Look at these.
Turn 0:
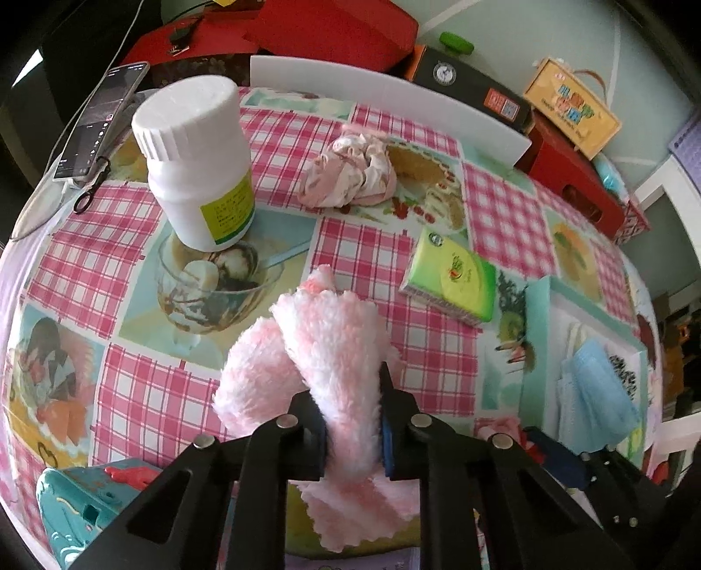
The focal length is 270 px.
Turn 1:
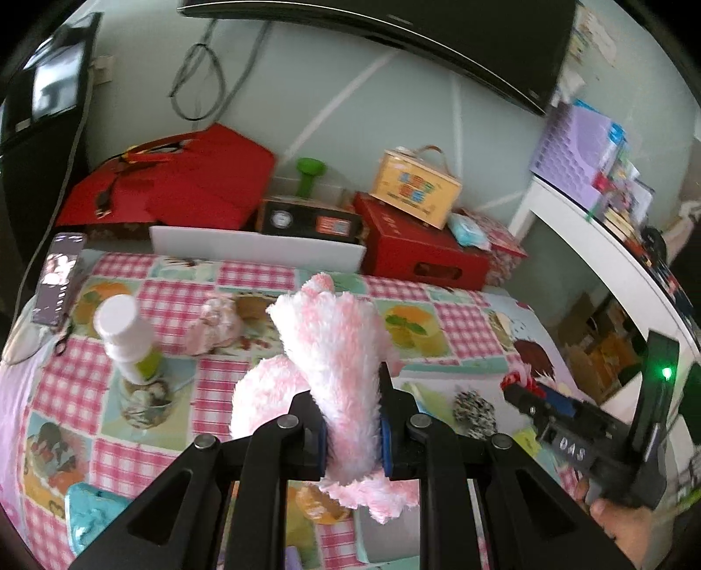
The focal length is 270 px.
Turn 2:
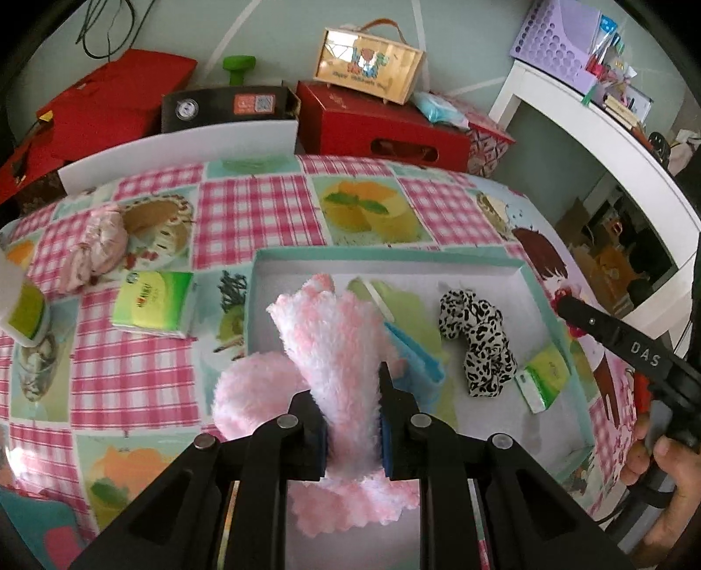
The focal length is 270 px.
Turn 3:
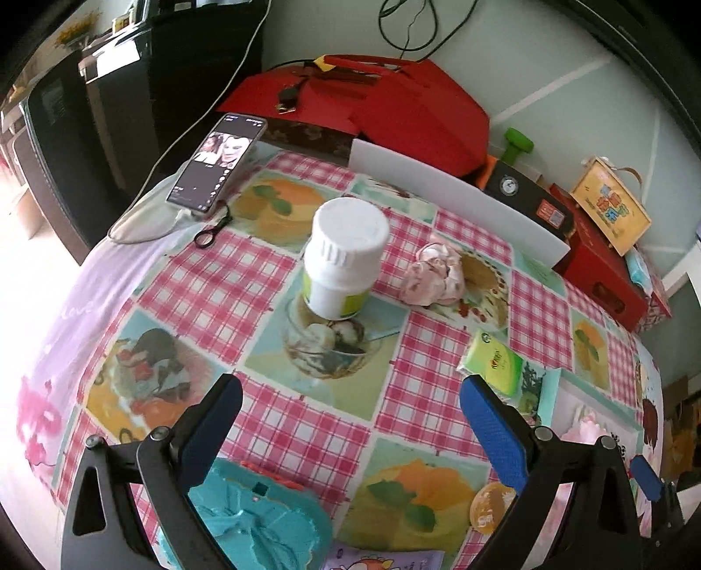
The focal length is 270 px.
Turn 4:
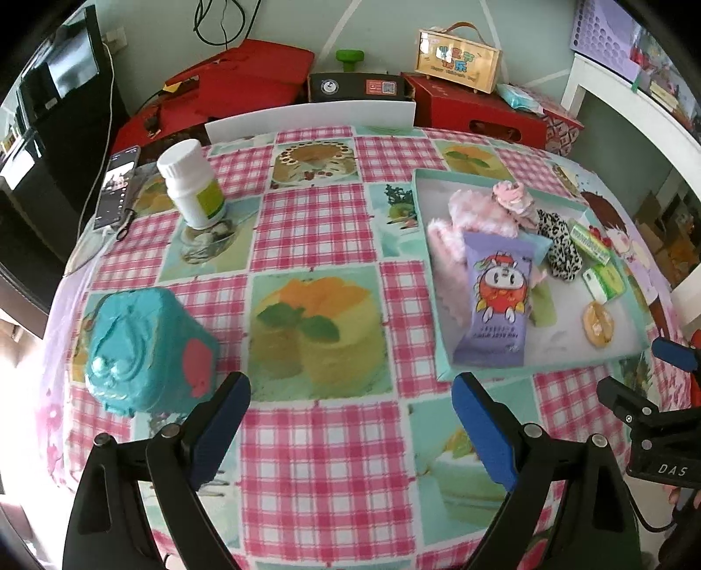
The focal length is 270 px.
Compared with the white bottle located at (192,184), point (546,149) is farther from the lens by 305 mm.
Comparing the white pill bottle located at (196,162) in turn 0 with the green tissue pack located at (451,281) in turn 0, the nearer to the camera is the white pill bottle.
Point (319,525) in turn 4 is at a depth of 138 mm.
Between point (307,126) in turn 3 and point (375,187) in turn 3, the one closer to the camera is point (375,187) in turn 3.
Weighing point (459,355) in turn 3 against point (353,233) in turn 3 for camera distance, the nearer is point (353,233) in turn 3.
